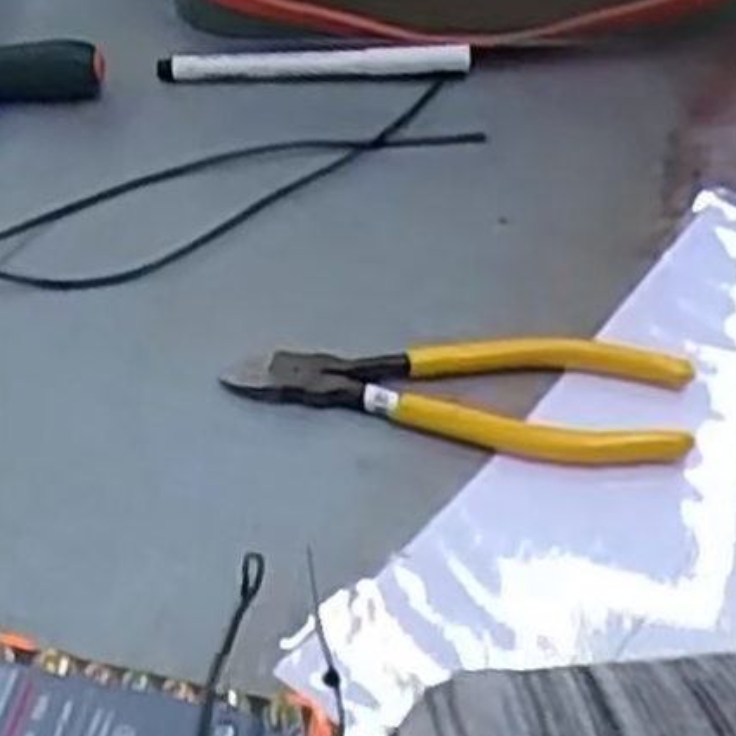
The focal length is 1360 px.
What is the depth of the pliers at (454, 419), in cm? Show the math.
Edge pixels: (220, 383), (683, 431)
Physical size parallel to the image plane ~ 16.9 cm
Size in the image = sqrt((683 - 220)**2 + (431 - 383)**2) = 465 px
Distance = focal length * physical size / size in the image = 1360 * 16.9 / 465 = 49.4 cm
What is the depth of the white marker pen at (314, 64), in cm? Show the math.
Edge pixels: (157, 70), (472, 60)
Physical size parallel to the image plane ~ 14.7 cm
Size in the image = sqrt((472 - 157)**2 + (70 - 60)**2) = 315 px
Distance = focal length * physical size / size in the image = 1360 * 14.7 / 315 = 63.5 cm
